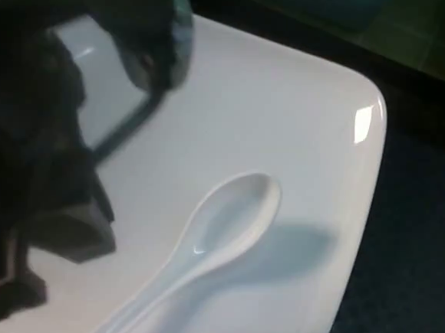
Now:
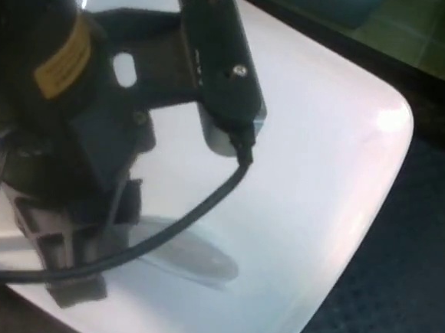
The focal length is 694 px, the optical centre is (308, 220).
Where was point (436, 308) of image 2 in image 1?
out of view
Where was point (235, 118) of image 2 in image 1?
moved
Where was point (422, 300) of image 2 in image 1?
[435, 309]
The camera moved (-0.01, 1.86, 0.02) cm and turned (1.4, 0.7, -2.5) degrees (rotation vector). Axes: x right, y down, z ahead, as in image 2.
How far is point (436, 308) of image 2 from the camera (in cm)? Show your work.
Match in image 1: out of view, so can't triangulate
Depth by eye ≈ 41.2 cm
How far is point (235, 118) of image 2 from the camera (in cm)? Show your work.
Match in image 1: it moved, so can't triangulate
Depth by eye ≈ 29.0 cm
